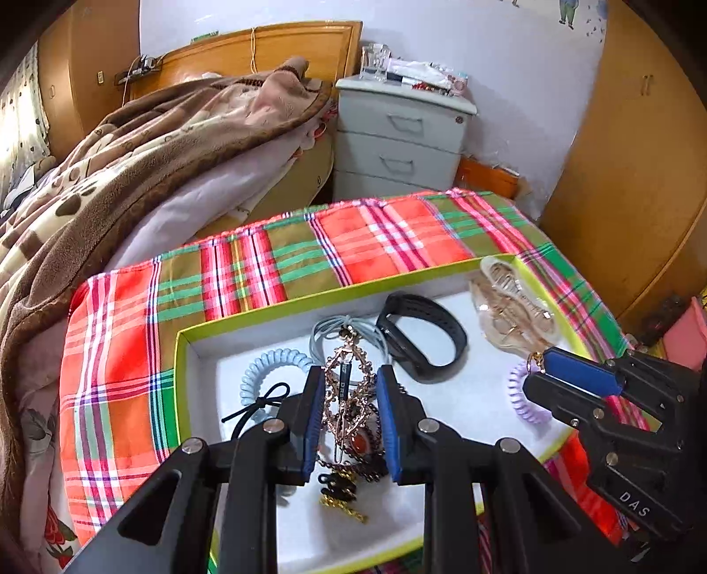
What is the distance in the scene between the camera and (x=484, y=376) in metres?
0.175

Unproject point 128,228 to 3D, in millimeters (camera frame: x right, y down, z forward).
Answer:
(-316, -107, 282)

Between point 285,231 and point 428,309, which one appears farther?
point 285,231

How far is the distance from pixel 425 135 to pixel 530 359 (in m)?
0.747

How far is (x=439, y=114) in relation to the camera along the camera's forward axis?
1.965ft

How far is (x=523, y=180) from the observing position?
930 mm

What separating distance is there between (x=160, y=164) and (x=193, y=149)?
6.9 cm

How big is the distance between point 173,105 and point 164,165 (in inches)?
29.29

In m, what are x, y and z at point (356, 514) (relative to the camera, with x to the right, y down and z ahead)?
(0.004, 0.115, 0.116)

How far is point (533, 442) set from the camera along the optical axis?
0.143 m

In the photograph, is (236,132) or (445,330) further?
(236,132)

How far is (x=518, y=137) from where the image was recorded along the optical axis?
885 millimetres

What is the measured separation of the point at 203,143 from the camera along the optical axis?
0.384m

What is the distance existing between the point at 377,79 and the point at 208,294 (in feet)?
2.578

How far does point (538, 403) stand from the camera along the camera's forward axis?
11.5cm

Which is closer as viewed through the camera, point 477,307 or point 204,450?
point 204,450

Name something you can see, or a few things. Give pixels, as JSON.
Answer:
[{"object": "grey hair tie", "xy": [329, 329]}, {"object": "wooden wardrobe", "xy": [632, 177]}, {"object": "ornate rose-gold hair clip", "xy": [347, 389]}, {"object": "light blue spiral tie", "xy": [265, 367]}, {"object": "pink box", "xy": [685, 336]}]

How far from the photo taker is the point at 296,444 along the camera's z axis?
7.4 cm
